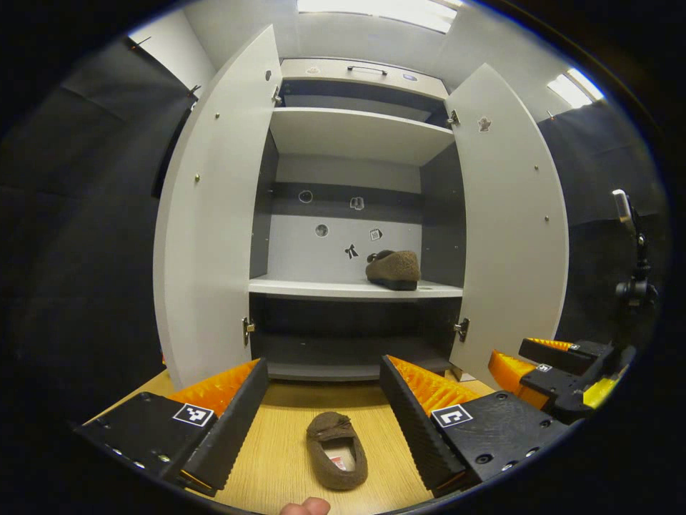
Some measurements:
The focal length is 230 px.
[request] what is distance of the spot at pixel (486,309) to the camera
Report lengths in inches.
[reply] 15
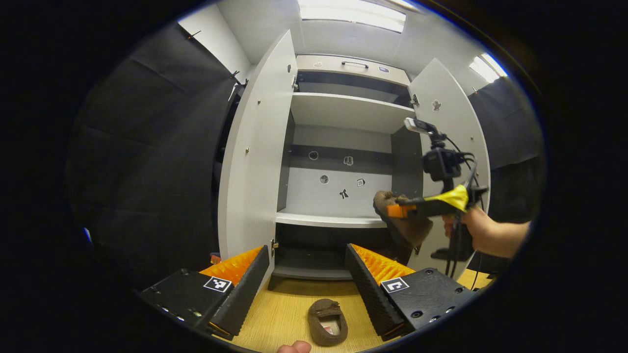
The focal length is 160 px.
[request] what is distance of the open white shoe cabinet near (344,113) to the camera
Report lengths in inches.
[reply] 24
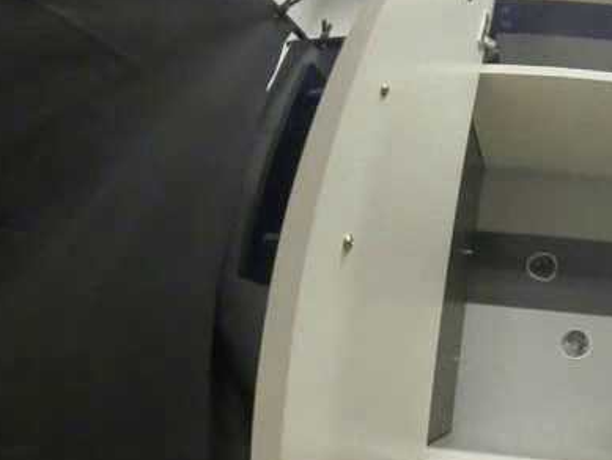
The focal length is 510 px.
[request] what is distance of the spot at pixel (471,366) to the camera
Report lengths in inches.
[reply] 27
